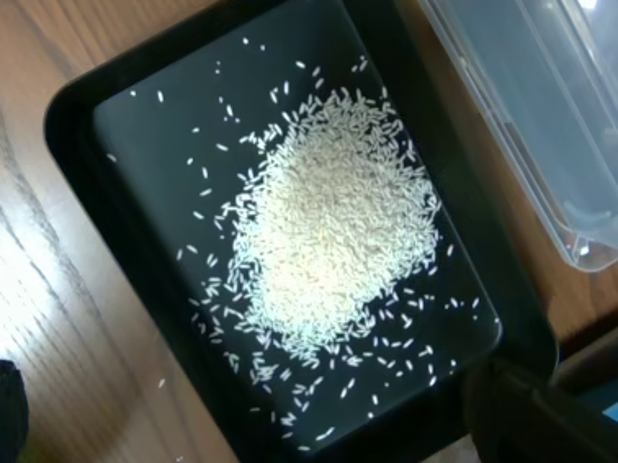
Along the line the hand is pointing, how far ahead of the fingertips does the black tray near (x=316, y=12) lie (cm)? Around 24.3 centimeters
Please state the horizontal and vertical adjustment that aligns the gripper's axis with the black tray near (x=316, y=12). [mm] Right 42 millimeters, then up 35 millimeters
